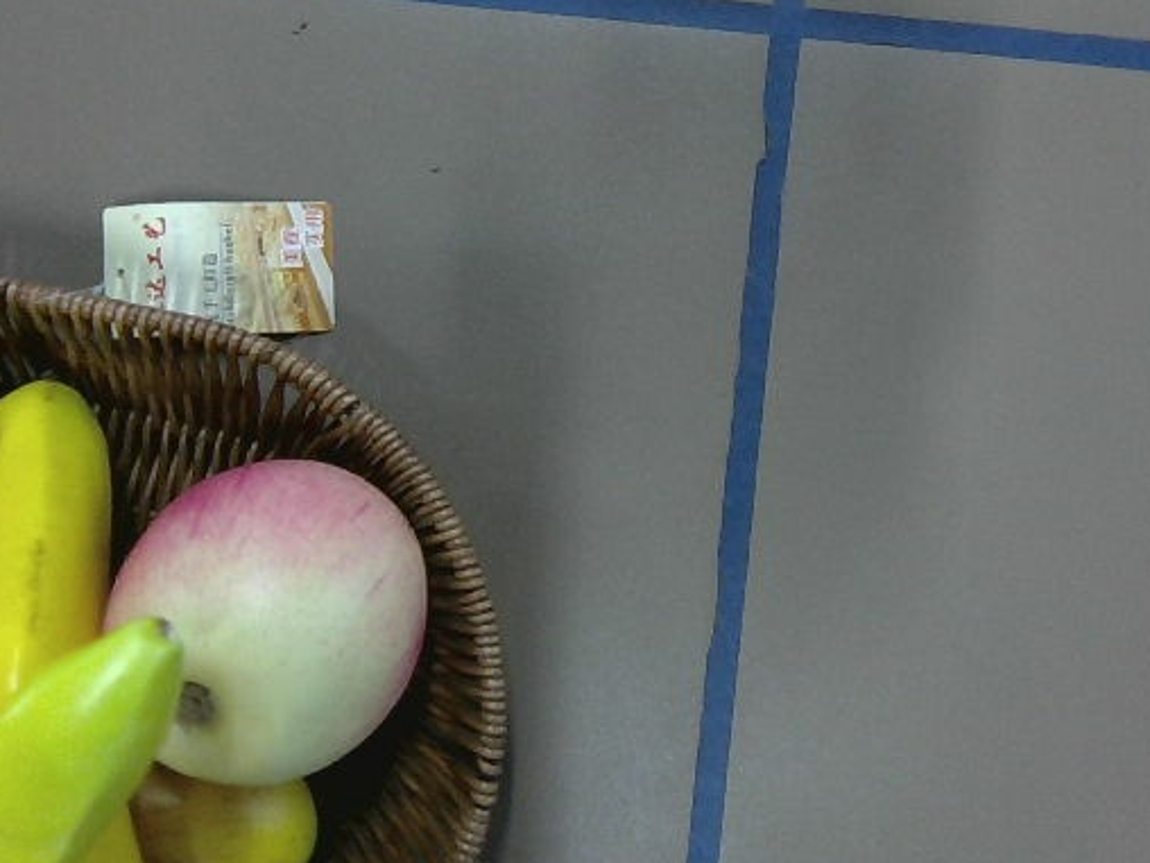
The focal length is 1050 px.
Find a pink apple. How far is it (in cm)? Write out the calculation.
Location: (263, 614)
Endpoints: (216, 477), (336, 761)
Size in pixels = √((336 − 216)² + (761 − 477)²) = 308 px
True size ≈ 8.1 cm
Depth = focal length × true size ÷ size in pixels = 1050 × 8.1 ÷ 308 = 27.6 cm
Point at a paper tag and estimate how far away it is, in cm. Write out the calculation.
Location: (218, 266)
Endpoints: (103, 269), (333, 269)
Size in pixels = 333 − 103 = 230 px
True size ≈ 7.3 cm
Depth = focal length × true size ÷ size in pixels = 1050 × 7.3 ÷ 230 = 33.3 cm
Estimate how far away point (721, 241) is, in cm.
34.4
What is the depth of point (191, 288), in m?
0.33
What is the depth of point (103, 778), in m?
0.21
